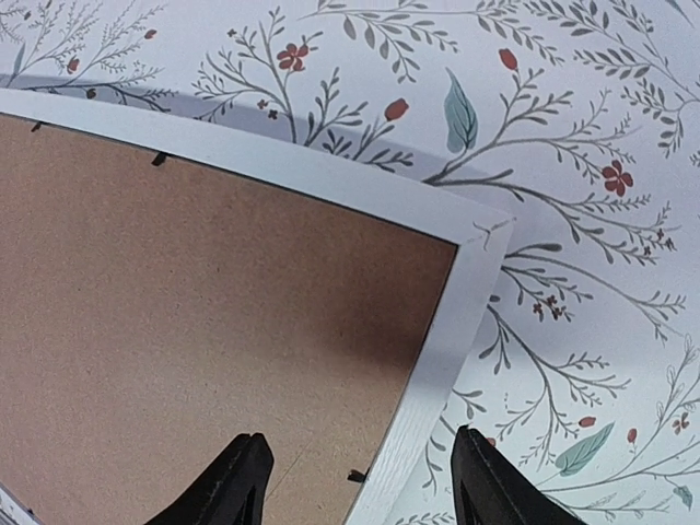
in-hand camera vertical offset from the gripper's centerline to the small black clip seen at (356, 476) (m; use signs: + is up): -0.051
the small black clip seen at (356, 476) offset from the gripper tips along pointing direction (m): 0.023
